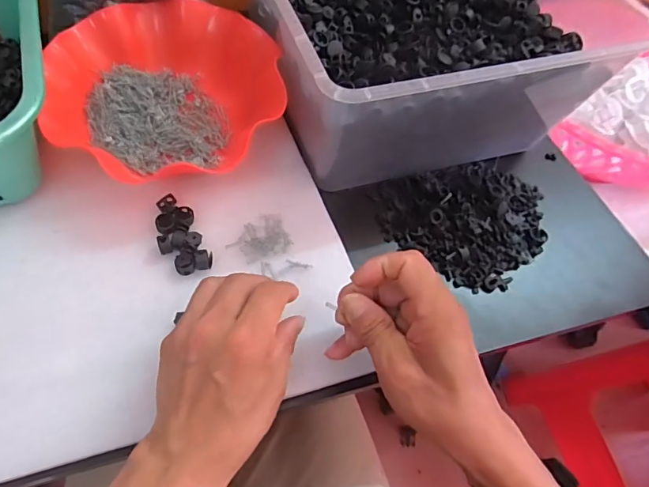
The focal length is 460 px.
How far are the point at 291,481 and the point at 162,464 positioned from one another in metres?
0.257

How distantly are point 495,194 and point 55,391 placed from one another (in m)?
0.414

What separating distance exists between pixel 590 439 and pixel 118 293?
3.116 ft

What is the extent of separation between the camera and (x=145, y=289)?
0.359m

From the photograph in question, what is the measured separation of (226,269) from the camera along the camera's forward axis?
37.9 cm

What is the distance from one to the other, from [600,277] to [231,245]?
32.8cm

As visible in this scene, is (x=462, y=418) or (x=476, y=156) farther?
(x=476, y=156)

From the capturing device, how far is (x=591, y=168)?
0.607m

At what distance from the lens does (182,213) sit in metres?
0.396

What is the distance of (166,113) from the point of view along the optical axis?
445mm

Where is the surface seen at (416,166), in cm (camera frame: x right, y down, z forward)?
(8.4, -7.5, 46.8)

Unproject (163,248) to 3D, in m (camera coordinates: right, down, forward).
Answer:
(-0.137, 0.004, 0.370)

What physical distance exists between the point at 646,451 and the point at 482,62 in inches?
46.51

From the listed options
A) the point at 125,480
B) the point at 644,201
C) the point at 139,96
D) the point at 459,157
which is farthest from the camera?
the point at 644,201

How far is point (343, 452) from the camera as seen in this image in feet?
1.572

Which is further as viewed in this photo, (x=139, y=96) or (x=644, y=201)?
(x=644, y=201)

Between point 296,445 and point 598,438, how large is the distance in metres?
0.712

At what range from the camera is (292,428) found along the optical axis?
51.1 cm

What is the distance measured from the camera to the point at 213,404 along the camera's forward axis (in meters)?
0.256

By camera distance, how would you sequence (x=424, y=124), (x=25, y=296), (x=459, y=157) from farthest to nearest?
(x=459, y=157) → (x=424, y=124) → (x=25, y=296)

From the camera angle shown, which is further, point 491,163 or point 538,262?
point 491,163

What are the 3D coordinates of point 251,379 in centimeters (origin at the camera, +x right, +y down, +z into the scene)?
(-4.4, 7.8, 26.1)

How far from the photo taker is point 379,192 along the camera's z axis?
18.20 inches
